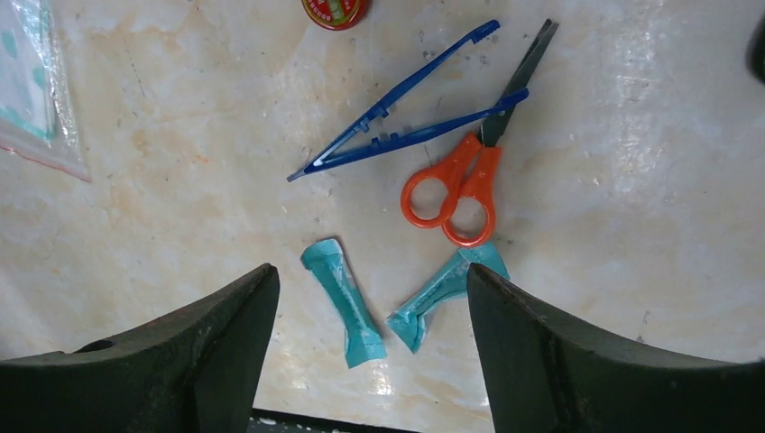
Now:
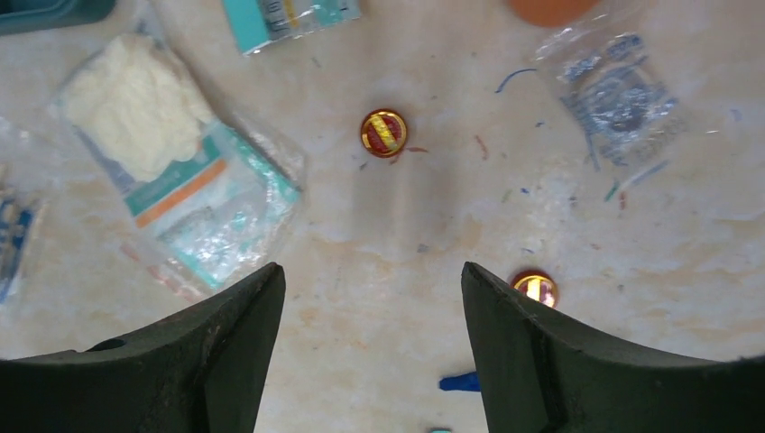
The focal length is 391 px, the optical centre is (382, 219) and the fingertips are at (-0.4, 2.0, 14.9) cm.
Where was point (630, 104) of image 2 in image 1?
out of view
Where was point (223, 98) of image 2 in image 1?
out of view
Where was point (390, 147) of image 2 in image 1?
out of view
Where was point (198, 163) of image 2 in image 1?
out of view
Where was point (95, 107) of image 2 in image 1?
out of view
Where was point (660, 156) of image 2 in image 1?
out of view
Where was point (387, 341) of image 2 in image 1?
[222, 143]
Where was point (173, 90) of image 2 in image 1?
out of view
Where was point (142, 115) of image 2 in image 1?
out of view
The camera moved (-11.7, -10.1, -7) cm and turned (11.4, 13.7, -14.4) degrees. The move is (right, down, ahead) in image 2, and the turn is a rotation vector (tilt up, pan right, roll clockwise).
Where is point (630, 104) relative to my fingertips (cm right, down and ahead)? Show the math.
In image 1: out of view, so can't triangulate
Depth ≈ 19.3 cm
Right of the camera ≈ 12.4 cm
Down from the camera ≈ -5.7 cm
From the fingertips = (right, down, depth) - fingertips = (12.4, -5.7, 19.3) - (-0.4, 2.0, 14.9) = (12.8, -7.7, 4.4) cm
Between the fingers? no
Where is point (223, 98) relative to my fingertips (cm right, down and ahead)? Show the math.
In image 1: out of view, so can't triangulate
Depth ≈ 22.4 cm
Right of the camera = (x - centre x) · depth / focal length = (223 - 382) · 22.4 / 391 = -9.1 cm
Down from the camera = (y - centre y) · depth / focal length = (98 - 219) · 22.4 / 391 = -6.9 cm
From the fingertips = (right, down, depth) - fingertips = (-9.1, -6.9, 22.4) - (-0.4, 2.0, 14.9) = (-8.7, -8.9, 7.5) cm
Between the fingers? no
